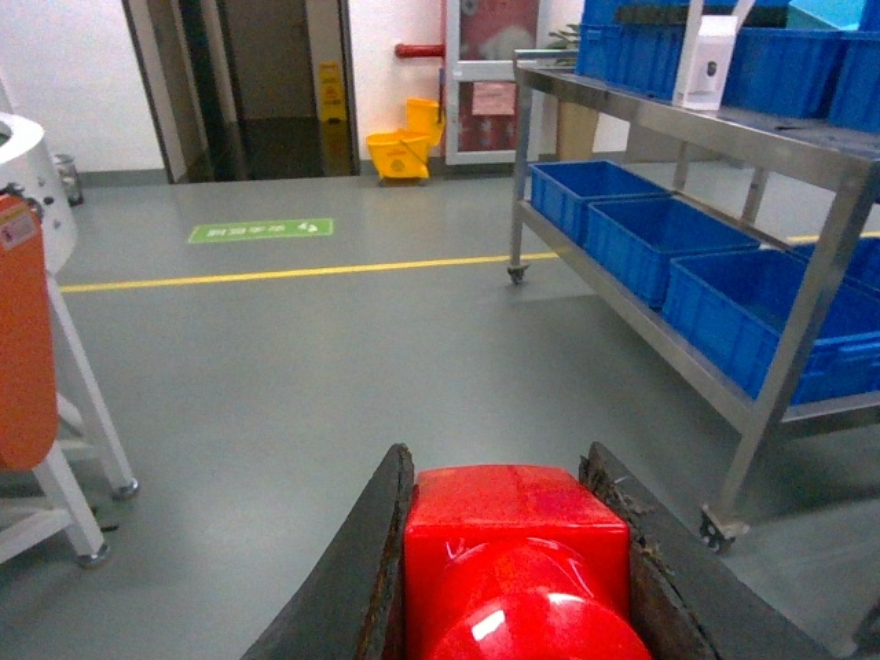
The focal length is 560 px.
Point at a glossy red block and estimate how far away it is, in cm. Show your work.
Position in the image: (516, 543)
Opposite edges: (406, 562), (629, 562)
Span in the image = 629 − 406 = 223 px
Physical span ≈ 2.9 cm
Depth = focal length × physical span ÷ span in the image = 560 × 2.9 ÷ 223 = 7.3 cm
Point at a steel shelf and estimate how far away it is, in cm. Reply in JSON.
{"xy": [714, 139], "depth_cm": 113.2}
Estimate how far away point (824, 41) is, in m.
1.150
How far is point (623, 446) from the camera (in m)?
1.592
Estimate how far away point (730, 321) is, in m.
1.190
